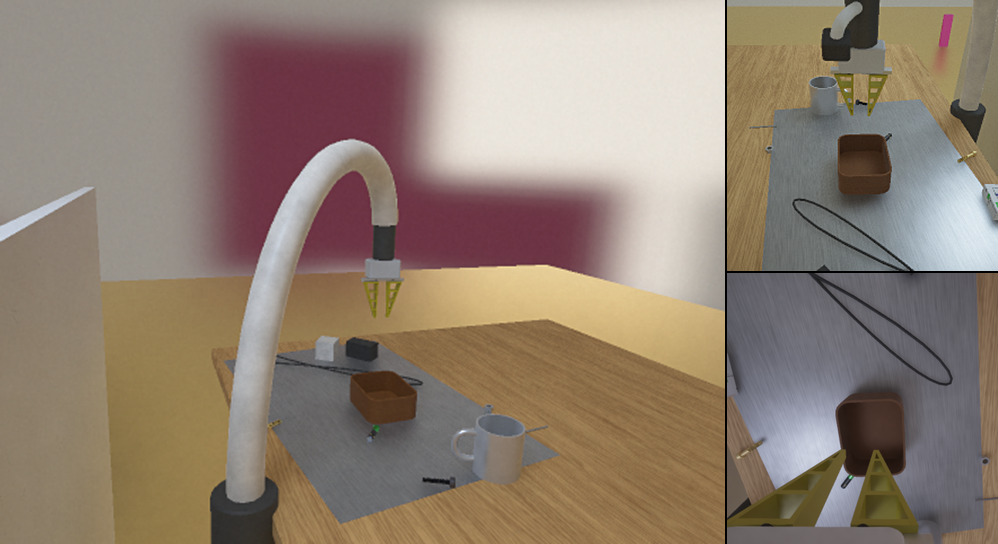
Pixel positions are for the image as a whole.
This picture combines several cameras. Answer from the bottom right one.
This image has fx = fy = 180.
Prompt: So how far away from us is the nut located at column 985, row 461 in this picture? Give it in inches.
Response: 11.5 in.

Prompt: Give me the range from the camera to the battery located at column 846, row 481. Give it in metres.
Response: Roughly 0.352 m.

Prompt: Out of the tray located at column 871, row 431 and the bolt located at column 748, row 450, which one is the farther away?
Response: The bolt is the farther one.

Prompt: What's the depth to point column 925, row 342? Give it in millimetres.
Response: Around 259 mm.

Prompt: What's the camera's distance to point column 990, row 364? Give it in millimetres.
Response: I'd say 247 mm.

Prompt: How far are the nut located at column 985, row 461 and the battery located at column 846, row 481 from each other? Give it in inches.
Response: About 10.4 in, straight-line.

